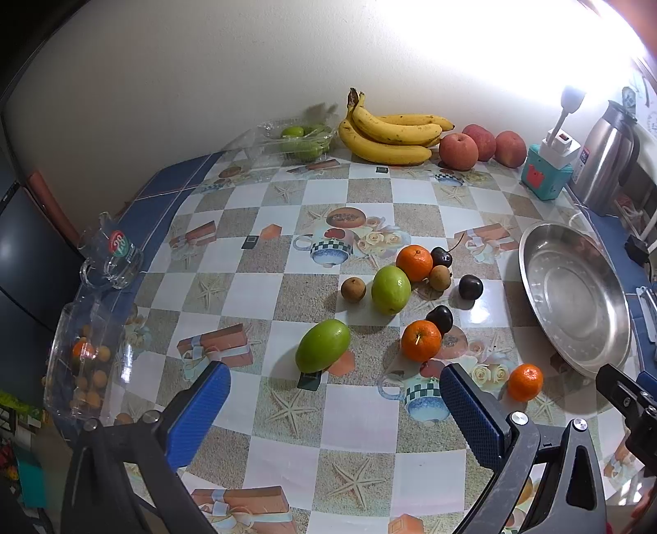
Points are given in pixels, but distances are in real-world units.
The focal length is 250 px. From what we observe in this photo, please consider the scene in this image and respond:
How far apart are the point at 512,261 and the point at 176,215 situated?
0.55m

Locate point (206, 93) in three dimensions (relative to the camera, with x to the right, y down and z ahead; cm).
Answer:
(-29.9, -46.5, 40.8)

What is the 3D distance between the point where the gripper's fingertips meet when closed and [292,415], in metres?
0.12

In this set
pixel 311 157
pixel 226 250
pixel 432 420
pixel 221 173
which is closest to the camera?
pixel 432 420

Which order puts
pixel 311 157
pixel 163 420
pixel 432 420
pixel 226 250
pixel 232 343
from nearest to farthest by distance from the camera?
pixel 163 420 → pixel 432 420 → pixel 232 343 → pixel 226 250 → pixel 311 157

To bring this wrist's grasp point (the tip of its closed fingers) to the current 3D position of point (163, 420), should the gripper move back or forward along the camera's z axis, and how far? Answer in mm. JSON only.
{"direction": "back", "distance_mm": 70}

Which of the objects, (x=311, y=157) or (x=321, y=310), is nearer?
(x=321, y=310)

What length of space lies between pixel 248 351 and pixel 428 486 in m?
0.22

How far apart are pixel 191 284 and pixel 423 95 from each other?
21.72 inches

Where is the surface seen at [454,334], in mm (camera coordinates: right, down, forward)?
(125, 47, 235)

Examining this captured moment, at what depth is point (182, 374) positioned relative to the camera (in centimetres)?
24.1

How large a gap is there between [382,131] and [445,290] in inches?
11.40

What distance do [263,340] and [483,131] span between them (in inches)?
20.89

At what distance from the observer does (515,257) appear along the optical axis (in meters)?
0.27

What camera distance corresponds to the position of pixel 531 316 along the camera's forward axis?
0.23 metres

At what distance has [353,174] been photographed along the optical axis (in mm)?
387

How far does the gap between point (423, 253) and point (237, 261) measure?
0.23 metres

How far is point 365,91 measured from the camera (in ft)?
1.31

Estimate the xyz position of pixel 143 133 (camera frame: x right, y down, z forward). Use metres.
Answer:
(-0.547, -0.450, 0.467)

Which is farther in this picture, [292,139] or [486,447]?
[292,139]

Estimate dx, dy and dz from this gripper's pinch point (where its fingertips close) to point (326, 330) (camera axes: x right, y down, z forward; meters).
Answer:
(-0.005, 0.001, 0.088)

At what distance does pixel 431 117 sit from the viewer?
36.8 cm

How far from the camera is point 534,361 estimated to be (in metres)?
0.20

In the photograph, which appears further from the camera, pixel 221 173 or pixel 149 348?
pixel 221 173

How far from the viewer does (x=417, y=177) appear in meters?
0.37

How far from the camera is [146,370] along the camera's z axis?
245 millimetres

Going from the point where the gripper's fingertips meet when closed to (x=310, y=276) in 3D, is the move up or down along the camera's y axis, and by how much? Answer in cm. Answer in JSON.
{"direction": "up", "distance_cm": 5.0}
